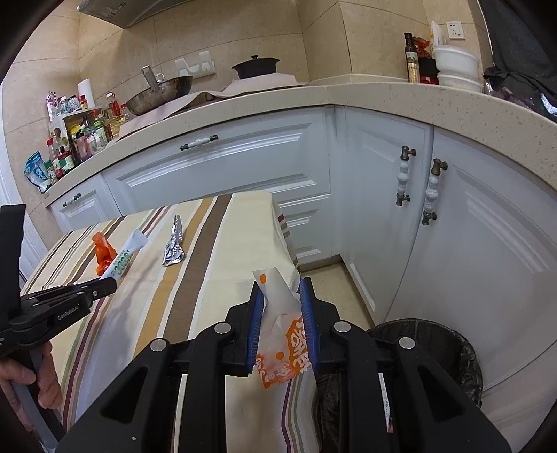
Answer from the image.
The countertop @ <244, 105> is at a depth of 0.508 meters.
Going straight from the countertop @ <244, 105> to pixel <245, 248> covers 0.455 meters.
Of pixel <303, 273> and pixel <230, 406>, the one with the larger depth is pixel <303, 273>.
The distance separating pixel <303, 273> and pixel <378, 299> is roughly 0.435 meters.
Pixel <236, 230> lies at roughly 0.288 meters from the camera.
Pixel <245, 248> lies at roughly 0.255 meters from the camera.
